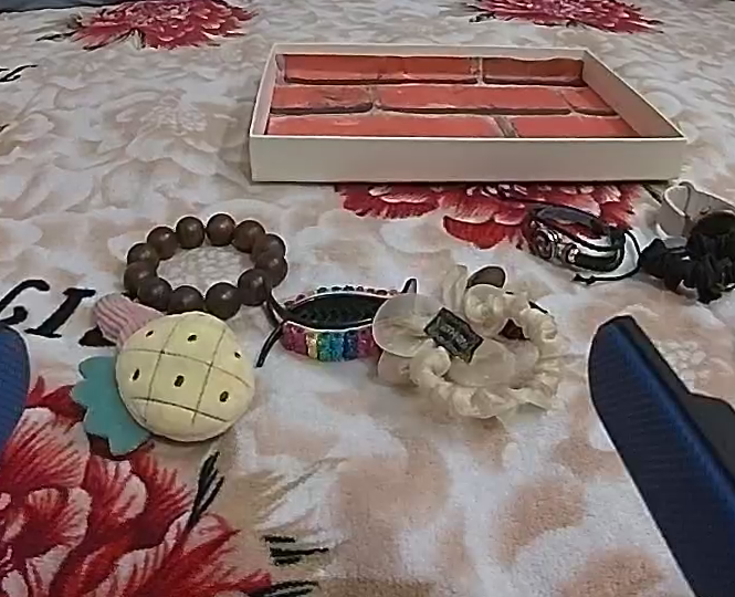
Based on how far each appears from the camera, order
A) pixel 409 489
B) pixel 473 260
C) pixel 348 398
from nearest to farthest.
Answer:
1. pixel 409 489
2. pixel 348 398
3. pixel 473 260

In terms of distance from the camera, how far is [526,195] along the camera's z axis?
0.487 meters

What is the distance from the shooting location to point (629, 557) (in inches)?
9.16

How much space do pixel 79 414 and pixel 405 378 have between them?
0.491 ft

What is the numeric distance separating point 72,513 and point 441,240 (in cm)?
27.6

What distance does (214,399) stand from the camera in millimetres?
273

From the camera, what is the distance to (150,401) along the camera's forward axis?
0.267 metres

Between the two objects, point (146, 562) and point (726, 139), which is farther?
point (726, 139)

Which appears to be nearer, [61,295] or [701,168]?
[61,295]

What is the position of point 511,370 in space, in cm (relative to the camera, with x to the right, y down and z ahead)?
(6.9, 3.6, 32.5)

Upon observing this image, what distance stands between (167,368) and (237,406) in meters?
0.032

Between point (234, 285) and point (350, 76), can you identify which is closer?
point (234, 285)

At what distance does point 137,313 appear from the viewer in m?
0.353

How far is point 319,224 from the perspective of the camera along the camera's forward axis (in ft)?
1.447

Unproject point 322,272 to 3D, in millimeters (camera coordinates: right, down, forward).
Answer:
(-26, -15, 399)

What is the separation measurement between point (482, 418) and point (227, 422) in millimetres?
110

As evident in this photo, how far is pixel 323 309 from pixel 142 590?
17.4 centimetres

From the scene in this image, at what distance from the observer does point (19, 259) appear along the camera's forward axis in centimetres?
38.7

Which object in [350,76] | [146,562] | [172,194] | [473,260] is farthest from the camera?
[350,76]

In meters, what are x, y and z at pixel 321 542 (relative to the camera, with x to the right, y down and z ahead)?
(-0.015, 0.092, 0.245)

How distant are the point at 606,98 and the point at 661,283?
12.15 inches

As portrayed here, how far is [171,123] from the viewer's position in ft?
1.798

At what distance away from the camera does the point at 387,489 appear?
10.54 inches
